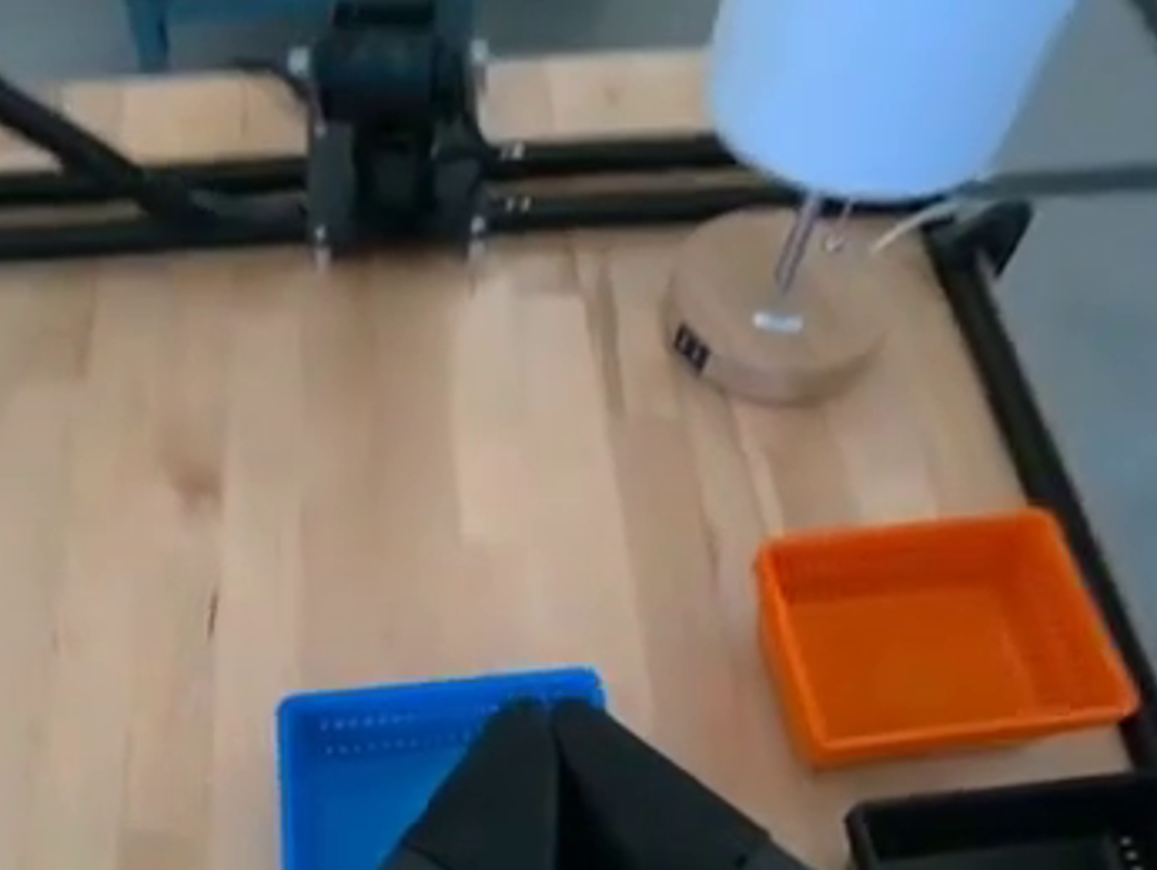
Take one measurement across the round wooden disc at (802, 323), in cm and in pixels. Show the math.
Physical size ≈ 13.9 cm
Edge pixels: (677, 261), (872, 358)
Size in pixels = sqrt((872 - 677)^2 + (358 - 261)^2) = 218 px
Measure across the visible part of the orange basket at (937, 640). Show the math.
Physical size ≈ 16.4 cm
Edge pixels: (770, 656), (1094, 613)
Size in pixels = sqrt((1094 - 770)^2 + (656 - 613)^2) = 327 px
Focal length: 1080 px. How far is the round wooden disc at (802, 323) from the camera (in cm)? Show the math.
Depth = focal length * physical size / size in pixels = 1080 * 13.9 / 218 = 68.9 cm
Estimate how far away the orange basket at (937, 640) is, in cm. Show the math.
Depth = focal length * physical size / size in pixels = 1080 * 16.4 / 327 = 54.2 cm
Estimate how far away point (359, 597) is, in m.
0.628
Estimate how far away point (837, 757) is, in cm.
52.5
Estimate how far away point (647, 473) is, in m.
0.671
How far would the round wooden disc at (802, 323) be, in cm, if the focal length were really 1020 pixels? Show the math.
Depth = focal length * physical size / size in pixels = 1020 * 13.9 / 218 = 65.0 cm
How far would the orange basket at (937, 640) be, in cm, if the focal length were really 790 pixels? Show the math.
Depth = focal length * physical size / size in pixels = 790 * 16.4 / 327 = 39.6 cm
